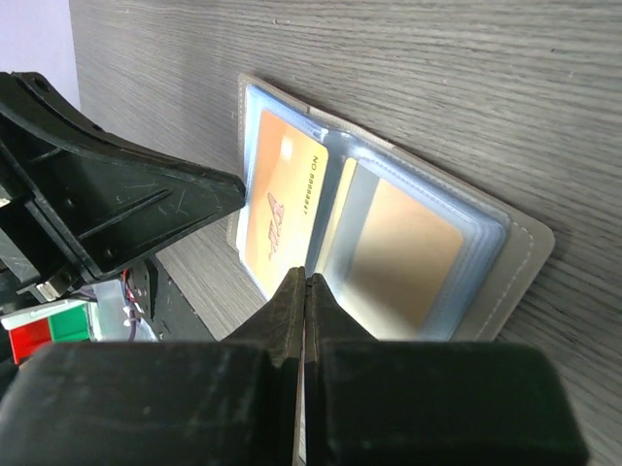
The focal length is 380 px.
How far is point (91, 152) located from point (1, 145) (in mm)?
33

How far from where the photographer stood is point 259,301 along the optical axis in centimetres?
23.0

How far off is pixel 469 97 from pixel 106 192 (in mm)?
162

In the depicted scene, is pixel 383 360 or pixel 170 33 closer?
pixel 383 360

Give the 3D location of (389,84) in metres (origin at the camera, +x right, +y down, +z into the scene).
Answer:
(0.026, -0.051, 0.130)

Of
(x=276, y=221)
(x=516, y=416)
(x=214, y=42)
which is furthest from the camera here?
(x=214, y=42)

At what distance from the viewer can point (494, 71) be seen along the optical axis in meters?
0.103

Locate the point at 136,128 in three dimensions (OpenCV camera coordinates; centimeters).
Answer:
(-16.9, -10.0, 36.4)

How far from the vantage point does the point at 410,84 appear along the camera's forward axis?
0.124 metres

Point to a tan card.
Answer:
(403, 252)

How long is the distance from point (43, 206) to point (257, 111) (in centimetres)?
10.4

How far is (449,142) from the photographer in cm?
11.7

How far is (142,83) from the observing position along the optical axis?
0.329 m

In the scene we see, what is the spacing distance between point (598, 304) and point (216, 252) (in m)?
0.223

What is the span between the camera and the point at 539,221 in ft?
0.330

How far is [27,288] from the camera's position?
16.5 cm

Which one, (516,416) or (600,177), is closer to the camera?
(516,416)

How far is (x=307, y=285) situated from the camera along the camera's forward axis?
12.5 cm
